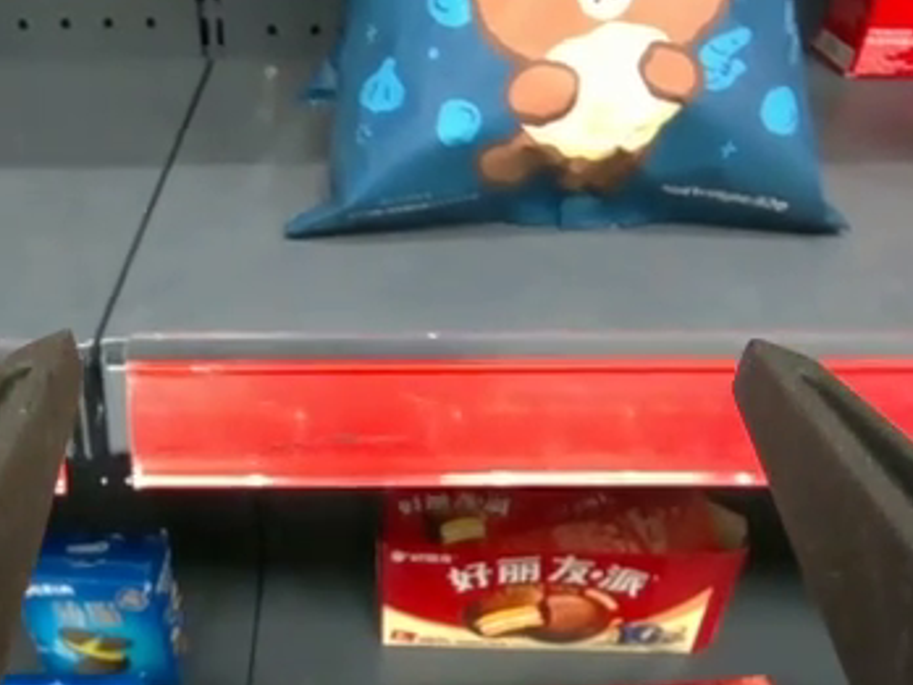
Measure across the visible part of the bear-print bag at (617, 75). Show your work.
Physical size ≈ 16.9 cm
Endpoints: (338, 77), (803, 75)
Size in the image = sqrt((803 - 338)^2 + (77 - 75)^2) = 465 px
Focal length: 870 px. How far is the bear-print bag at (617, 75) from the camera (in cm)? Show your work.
Distance from the camera = focal length * physical size / size in the image = 870 * 16.9 / 465 = 31.6 cm
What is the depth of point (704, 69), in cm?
30.3
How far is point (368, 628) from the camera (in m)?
0.696
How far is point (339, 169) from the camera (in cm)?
33.1
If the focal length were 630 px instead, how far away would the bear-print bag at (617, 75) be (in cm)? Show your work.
Distance from the camera = focal length * physical size / size in the image = 630 * 16.9 / 465 = 22.9 cm
